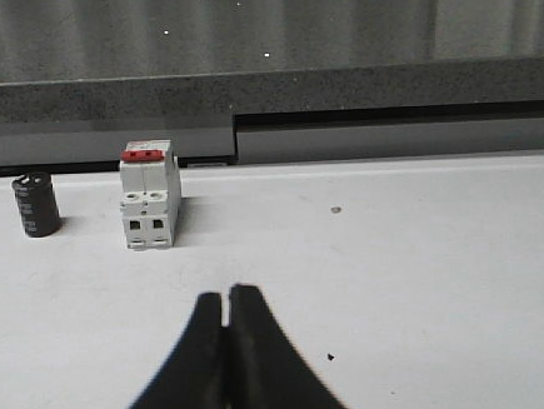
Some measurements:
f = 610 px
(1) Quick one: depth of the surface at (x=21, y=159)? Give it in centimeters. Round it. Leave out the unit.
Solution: 59
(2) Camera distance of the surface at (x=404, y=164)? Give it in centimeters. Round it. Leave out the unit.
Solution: 58
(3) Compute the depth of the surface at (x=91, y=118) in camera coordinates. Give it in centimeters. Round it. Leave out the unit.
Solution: 56
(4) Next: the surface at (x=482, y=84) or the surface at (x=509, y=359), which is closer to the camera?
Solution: surface at (x=509, y=359)
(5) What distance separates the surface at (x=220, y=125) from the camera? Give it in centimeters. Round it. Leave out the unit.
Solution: 58
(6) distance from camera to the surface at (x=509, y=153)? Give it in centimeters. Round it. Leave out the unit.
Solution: 59
